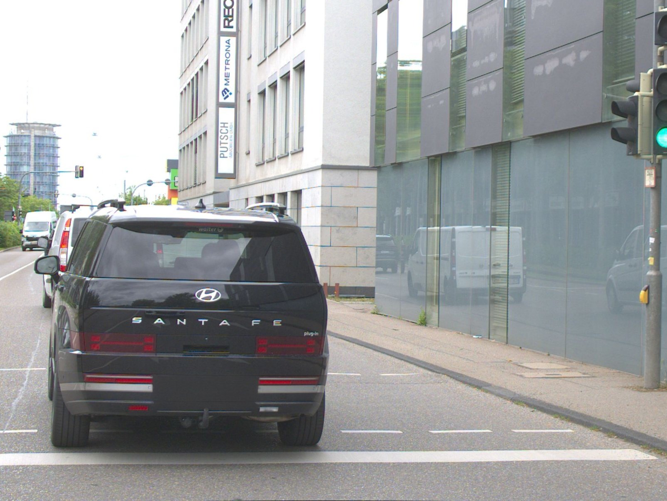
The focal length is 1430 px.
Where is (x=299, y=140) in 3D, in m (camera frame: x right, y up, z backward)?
(-1.06, 3.37, -43.98)

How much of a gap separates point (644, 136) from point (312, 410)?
661 cm

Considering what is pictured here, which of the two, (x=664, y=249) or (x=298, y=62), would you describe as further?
(x=298, y=62)

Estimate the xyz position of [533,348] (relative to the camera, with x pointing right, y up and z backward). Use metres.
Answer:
(2.80, -1.36, -20.03)

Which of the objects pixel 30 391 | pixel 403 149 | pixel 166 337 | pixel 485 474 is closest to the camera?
pixel 166 337

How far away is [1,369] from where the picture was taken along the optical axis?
52.5 ft

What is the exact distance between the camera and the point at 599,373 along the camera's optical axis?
17045 millimetres

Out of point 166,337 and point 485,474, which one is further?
point 485,474

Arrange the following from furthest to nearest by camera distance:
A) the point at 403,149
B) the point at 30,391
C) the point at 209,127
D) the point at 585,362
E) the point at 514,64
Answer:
the point at 209,127 → the point at 403,149 → the point at 514,64 → the point at 585,362 → the point at 30,391

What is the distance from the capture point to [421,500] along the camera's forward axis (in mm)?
8486

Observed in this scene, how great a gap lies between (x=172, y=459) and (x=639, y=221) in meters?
8.46

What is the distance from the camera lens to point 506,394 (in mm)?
14509

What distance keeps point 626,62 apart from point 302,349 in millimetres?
9145

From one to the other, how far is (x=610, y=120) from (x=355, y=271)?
1965 centimetres

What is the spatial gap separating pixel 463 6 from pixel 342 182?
42.1ft

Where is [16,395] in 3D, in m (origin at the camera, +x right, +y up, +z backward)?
(-3.05, -1.38, -13.71)

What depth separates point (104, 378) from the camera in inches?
343

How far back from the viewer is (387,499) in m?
8.57

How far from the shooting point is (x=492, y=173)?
2222 centimetres

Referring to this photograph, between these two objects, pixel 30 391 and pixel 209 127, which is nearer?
pixel 30 391

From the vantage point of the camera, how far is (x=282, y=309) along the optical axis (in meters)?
8.93

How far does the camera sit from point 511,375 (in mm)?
16578

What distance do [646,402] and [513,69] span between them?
806 cm
